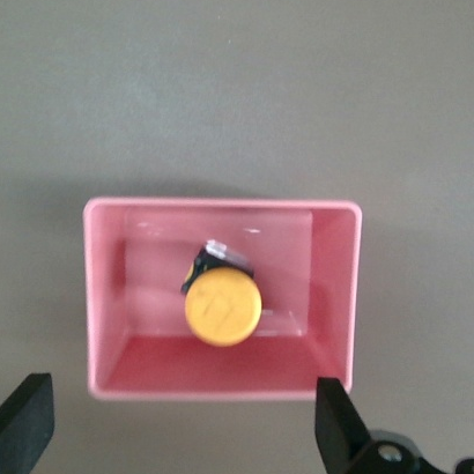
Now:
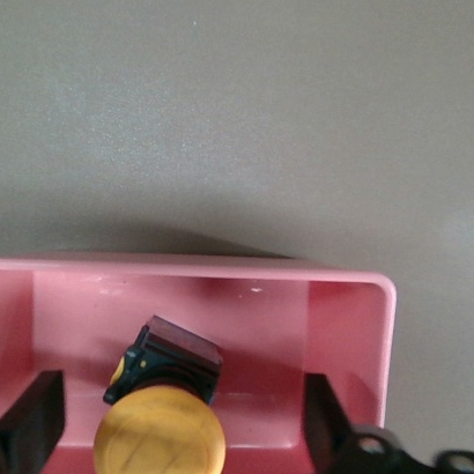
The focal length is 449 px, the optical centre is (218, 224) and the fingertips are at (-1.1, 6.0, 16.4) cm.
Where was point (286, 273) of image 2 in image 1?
[292, 205]
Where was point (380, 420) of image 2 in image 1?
[353, 311]
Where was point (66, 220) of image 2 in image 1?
[145, 181]
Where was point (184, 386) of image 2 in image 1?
[235, 269]
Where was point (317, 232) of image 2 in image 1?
[317, 185]
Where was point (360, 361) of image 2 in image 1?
[341, 265]
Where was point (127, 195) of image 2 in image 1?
[186, 162]
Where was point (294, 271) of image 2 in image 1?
[297, 202]
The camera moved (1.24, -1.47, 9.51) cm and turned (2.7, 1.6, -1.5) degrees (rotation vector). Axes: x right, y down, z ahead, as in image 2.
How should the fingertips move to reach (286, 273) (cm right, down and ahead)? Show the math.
Same point in image 1: (292, 205)
Lens distortion: small
Without the rotation = (292, 205) rotated by (-2.7, -1.6, 1.5) degrees = (279, 228)
Parallax in y = 228 - 273 = -45 px
Pixels from centre = 228 - 224 = 4 px
Depth = (focal length · move down - pixels from centre · move ahead) / parallax = (449 · (-1.47) - 4 · 9.51) / (-45) = (-660.03 - 38.04) / (-45) = -698.07 / (-45) = 15.5 cm
Right of the camera = (x - centre x) · depth / focal length = (286 - 218) · 15.5 / 449 = 2.3 cm
Down from the camera = (y - centre y) · depth / focal length = (273 - 224) · 15.5 / 449 = 1.7 cm
From the fingertips = (right, down, depth) - fingertips = (2.3, 1.7, 15.5) - (-1.1, 6.0, 16.4) = (3.4, -4.3, -0.9) cm
Between the fingers? no
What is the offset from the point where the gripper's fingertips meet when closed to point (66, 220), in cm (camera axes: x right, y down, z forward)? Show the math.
Same point in image 1: (145, 181)
Lens distortion: small
Without the rotation = (145, 181) rotated by (-2.7, -1.6, 1.5) degrees = (133, 200)
Parallax in x = 133 - 66 = 67 px
Pixels from centre = 133 - 218 = -85 px
Depth = (focal length · move right - pixels from centre · move ahead) / parallax = (449 · 1.24 - (-85) · 9.51) / 67 = (556.76 - (-808.35)) / 67 = 1365.11 / 67 = 20.4 cm
Right of the camera = (x - centre x) · depth / focal length = (66 - 218) · 20.4 / 449 = -6.9 cm
Down from the camera = (y - centre y) · depth / focal length = (220 - 224) · 20.4 / 449 = -0.2 cm
From the fingertips = (right, down, depth) - fingertips = (-6.9, -0.2, 20.4) - (-1.1, 6.0, 16.4) = (-5.8, -6.2, 4.0) cm
Between the fingers? no
